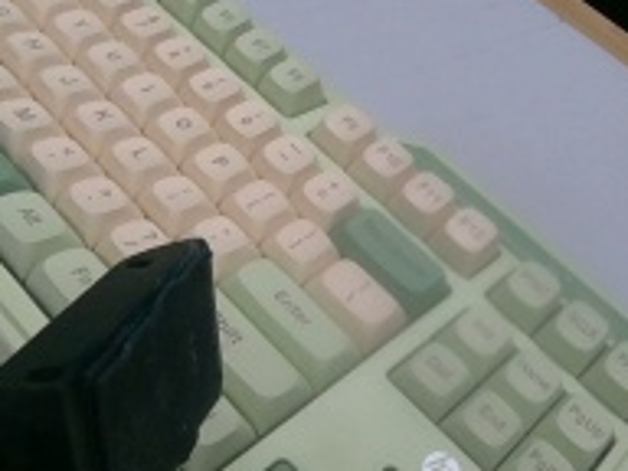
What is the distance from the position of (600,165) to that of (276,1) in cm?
18.2

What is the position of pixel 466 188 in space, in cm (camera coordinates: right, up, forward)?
(5.4, 1.7, 24.9)

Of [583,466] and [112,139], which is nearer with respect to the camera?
[583,466]

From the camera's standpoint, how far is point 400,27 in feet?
1.254

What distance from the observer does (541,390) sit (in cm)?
18.9

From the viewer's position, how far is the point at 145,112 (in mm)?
236

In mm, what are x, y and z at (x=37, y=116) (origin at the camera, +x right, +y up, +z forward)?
(-79, 35, 224)

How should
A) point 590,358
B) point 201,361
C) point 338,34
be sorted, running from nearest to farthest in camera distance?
point 201,361 → point 590,358 → point 338,34

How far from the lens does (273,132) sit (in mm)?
238

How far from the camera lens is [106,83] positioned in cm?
24.4

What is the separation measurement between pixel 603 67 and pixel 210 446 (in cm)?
35.4

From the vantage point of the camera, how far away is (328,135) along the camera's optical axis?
0.243 meters

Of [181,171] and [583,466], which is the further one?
[181,171]

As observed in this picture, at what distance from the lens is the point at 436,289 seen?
208mm

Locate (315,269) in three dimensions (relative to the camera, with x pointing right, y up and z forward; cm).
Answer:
(0.1, -1.0, 20.8)

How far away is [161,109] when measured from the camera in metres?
0.239

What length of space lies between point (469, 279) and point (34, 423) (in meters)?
0.170

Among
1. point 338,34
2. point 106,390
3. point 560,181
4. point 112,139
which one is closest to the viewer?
point 106,390

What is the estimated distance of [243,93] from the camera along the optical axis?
0.843ft

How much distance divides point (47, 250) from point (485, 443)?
0.123 meters

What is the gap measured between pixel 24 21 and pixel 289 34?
0.129 metres

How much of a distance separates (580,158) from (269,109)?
6.68 inches

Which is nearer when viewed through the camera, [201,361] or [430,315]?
[201,361]
